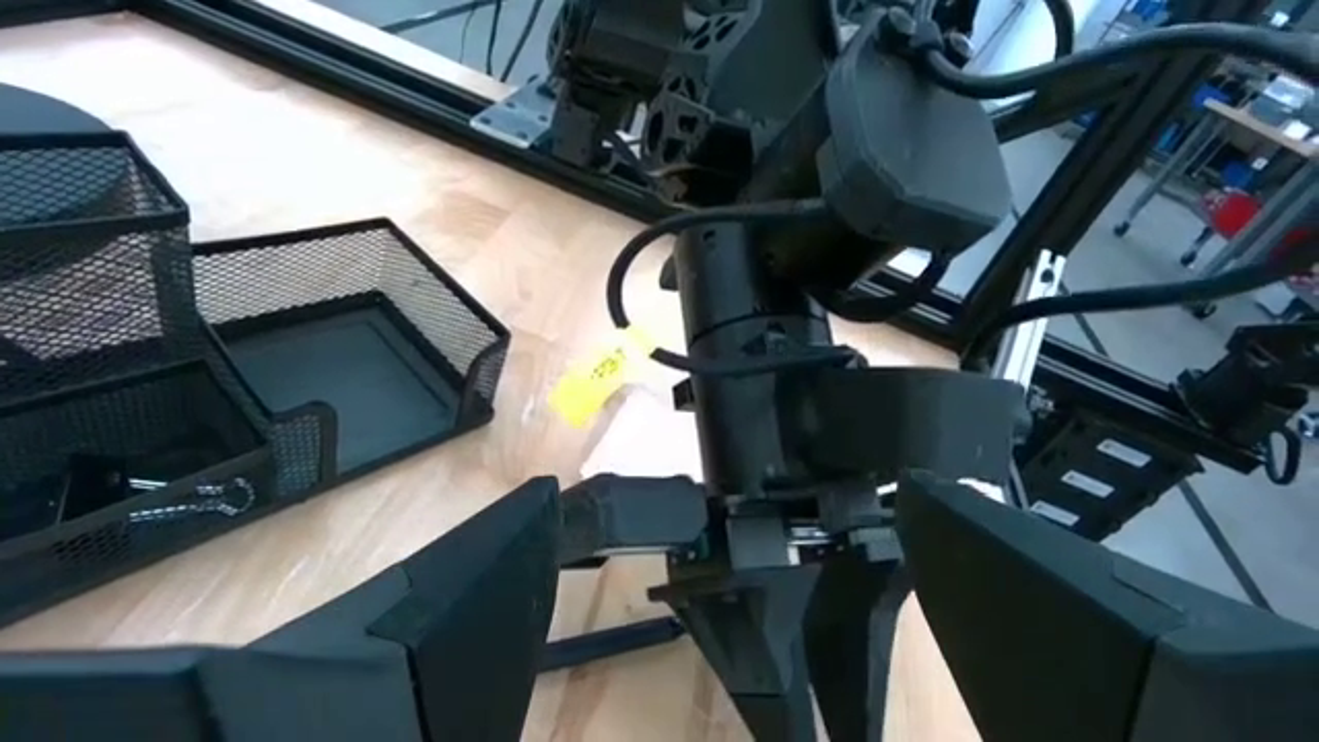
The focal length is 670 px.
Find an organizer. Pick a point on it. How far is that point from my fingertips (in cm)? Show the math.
Where the fingertips would meet: pixel (726, 494), depth ~ 11.0 cm
Organizer: pixel (351, 326), depth ~ 33.9 cm
Forward = object depth - fingertip depth = 33.9 - 11.0 = 22.9 cm
Right of the fingertips ~ -17.0 cm
Down from the fingertips ~ -4.5 cm
Distance = sqrt(forward**2 + right**2 + down**2) = sqrt(22.9**2 + (-17.0)**2 + (-4.5)**2) = 28.9 cm
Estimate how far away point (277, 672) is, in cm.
4.1
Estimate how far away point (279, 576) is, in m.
0.234
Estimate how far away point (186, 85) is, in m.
0.464
